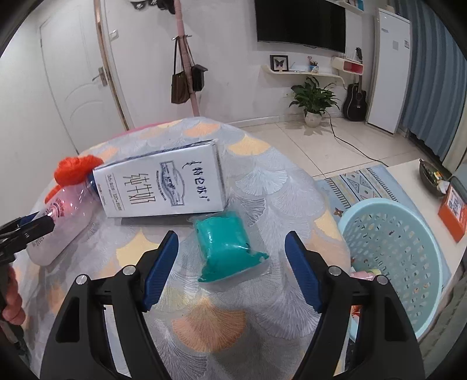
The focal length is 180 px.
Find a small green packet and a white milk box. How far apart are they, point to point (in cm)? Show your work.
Small green packet: at (225, 248), depth ≈ 11.8 cm
White milk box: at (163, 184), depth ≈ 13.9 cm
Offset in the image plane ≈ 6.8 cm
Depth offset = 13.9 - 11.8 = 2.1 cm
Straight-line distance = sqrt(offset in the image plane^2 + depth offset^2) = sqrt(6.8^2 + 2.1^2) = 7.1 cm
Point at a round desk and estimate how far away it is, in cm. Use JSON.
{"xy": [271, 187], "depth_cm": 18.4}
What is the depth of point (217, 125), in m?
0.282
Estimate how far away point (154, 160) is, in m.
0.136
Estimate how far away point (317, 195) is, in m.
0.172
